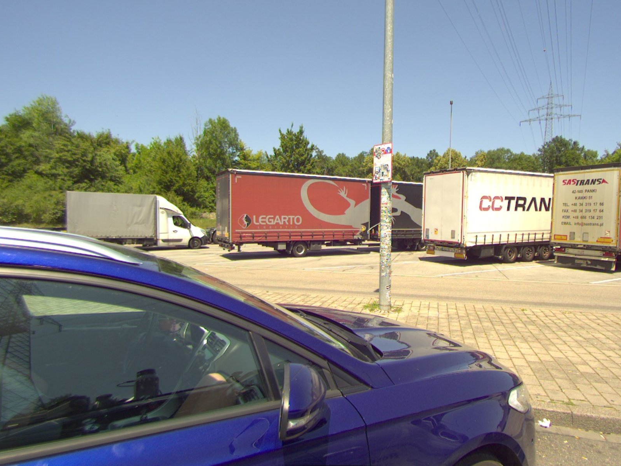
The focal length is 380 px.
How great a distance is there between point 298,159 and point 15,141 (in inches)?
1224

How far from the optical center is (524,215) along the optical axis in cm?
1728

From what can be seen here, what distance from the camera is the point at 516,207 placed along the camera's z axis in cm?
1697

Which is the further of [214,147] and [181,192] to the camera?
[214,147]

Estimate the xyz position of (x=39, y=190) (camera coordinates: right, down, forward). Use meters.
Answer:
(-20.38, -3.10, 30.30)

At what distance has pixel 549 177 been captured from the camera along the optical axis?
1557 cm

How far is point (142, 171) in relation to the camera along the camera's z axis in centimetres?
4350

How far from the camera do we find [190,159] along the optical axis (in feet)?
151

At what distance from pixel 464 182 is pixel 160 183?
99.6 ft

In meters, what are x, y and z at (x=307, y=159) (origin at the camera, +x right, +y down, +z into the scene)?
(-0.26, -8.43, 45.43)

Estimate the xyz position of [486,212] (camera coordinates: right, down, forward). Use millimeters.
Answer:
(7654, -865, 16135)

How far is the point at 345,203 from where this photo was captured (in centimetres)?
2030

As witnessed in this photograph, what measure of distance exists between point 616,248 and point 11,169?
1992 inches

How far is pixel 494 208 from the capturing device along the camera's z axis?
1630 cm

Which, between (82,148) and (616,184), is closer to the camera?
(616,184)

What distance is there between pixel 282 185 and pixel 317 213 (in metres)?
2.29

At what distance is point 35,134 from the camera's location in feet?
140

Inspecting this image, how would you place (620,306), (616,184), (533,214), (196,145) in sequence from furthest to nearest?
(196,145) → (533,214) → (616,184) → (620,306)

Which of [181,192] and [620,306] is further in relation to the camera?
[181,192]

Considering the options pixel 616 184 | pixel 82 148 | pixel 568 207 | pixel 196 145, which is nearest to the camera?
pixel 616 184

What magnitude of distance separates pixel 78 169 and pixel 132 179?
462cm

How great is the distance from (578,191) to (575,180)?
17.7 inches

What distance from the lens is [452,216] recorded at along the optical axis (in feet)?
52.1
